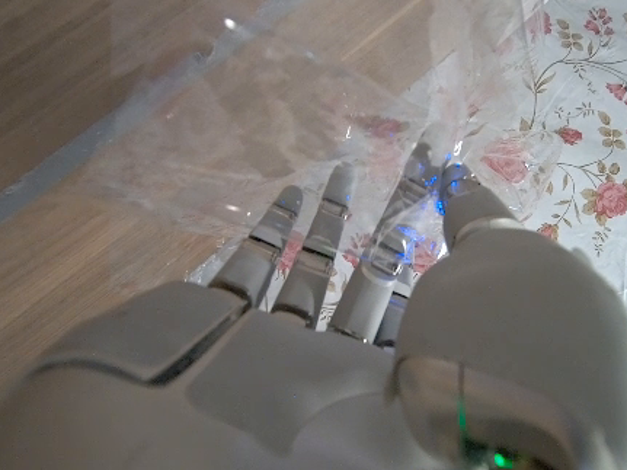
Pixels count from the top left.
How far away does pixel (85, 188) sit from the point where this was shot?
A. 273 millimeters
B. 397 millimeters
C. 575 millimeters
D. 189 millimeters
A.
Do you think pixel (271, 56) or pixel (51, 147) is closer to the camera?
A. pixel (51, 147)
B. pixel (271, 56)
A.
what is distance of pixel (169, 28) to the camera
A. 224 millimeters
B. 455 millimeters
A.
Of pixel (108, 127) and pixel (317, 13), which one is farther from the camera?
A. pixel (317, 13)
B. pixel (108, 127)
A.
